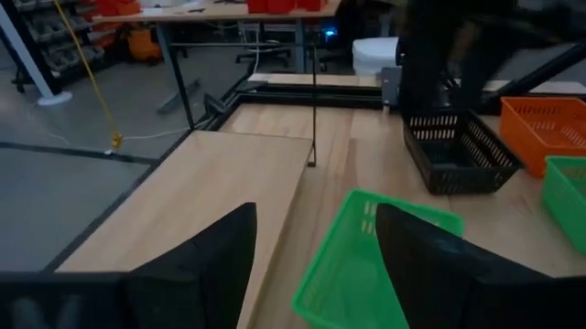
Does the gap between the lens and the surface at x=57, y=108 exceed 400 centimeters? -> no
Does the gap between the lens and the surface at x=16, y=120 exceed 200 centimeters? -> yes
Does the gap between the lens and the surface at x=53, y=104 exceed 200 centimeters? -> yes
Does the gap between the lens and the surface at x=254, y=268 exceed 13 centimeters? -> yes
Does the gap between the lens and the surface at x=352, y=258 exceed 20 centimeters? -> yes
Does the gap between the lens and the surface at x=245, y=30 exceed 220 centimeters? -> yes
